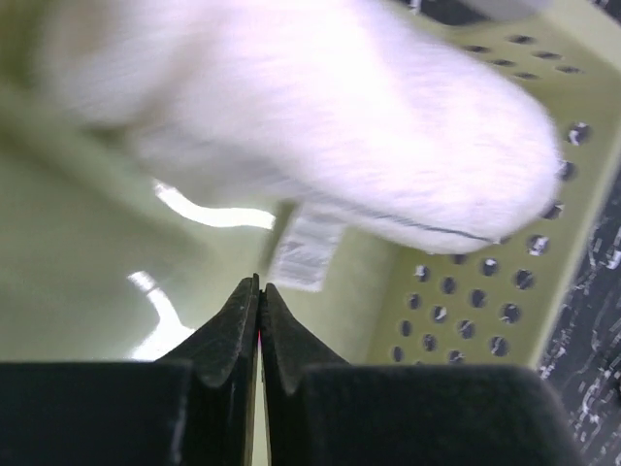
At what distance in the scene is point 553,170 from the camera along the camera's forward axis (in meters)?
0.19

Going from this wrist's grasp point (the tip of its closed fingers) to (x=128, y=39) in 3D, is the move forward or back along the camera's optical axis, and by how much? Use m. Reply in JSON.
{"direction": "back", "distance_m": 0.029}

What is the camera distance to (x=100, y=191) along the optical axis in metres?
0.15

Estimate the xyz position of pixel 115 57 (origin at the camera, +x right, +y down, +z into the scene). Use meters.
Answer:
(-0.059, -0.053, 0.122)

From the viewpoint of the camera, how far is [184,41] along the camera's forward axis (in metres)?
0.12

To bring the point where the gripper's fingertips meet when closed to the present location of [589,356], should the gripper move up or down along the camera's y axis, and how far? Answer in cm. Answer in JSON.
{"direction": "down", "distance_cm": 8.9}

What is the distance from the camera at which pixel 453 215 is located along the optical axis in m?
0.18

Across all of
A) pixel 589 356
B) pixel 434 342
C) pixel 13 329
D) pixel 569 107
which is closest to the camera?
pixel 13 329

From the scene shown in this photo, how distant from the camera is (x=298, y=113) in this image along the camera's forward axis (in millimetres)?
136

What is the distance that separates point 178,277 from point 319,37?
108 millimetres

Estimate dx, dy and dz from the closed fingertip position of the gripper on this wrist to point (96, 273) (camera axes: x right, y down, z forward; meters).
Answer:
(-0.065, -0.004, 0.008)

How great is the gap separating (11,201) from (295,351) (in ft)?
0.39

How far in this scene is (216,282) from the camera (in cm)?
18.5

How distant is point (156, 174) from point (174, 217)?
0.063ft

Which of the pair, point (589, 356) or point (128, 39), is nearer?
point (128, 39)

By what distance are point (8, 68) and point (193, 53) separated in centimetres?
6.3

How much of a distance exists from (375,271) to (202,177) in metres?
0.11

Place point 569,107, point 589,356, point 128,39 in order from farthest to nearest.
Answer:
1. point 589,356
2. point 569,107
3. point 128,39

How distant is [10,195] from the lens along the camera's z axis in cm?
13.5

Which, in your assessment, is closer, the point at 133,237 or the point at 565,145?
the point at 133,237

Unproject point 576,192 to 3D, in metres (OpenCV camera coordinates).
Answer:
(0.111, -0.017, 0.188)

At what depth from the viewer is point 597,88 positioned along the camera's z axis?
0.587ft

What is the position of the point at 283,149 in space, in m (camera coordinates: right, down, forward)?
(-0.009, -0.028, 0.142)

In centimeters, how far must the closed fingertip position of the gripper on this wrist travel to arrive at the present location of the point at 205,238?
4.3

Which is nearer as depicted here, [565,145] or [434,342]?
[565,145]

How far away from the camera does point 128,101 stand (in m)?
0.13

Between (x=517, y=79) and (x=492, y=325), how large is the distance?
0.11m
